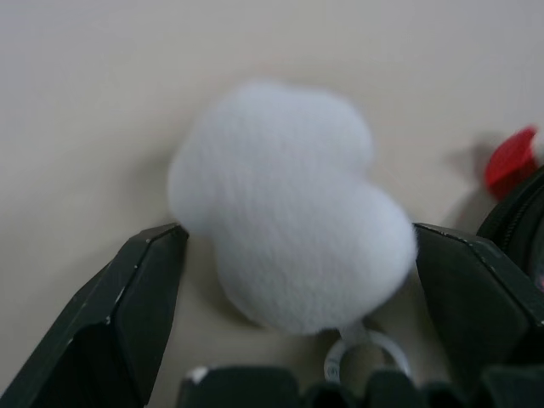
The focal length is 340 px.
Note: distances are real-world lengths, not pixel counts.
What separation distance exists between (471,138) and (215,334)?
0.421ft

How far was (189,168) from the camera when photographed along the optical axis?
83 mm

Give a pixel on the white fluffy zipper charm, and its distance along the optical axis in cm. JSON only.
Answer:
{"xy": [289, 205], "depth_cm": 7.5}

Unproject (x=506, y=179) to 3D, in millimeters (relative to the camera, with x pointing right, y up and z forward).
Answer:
(83, 10, 117)

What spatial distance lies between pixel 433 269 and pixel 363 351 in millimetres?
29

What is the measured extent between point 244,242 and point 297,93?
44 mm

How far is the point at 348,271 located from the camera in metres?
0.073

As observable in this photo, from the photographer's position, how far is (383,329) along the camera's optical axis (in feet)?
0.313

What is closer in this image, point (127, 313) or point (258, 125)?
point (127, 313)

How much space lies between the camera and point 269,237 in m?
0.074

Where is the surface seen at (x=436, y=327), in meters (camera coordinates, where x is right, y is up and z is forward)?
(0.040, -0.030, 0.081)

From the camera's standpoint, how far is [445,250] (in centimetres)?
8.0

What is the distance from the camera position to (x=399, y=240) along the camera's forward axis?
7.7 centimetres

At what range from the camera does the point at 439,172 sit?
131 millimetres

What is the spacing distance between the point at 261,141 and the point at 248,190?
1.3cm

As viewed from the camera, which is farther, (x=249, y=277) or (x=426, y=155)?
(x=426, y=155)

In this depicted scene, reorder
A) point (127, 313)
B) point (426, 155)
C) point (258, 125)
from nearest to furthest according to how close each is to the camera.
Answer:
1. point (127, 313)
2. point (258, 125)
3. point (426, 155)

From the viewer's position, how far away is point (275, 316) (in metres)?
0.078
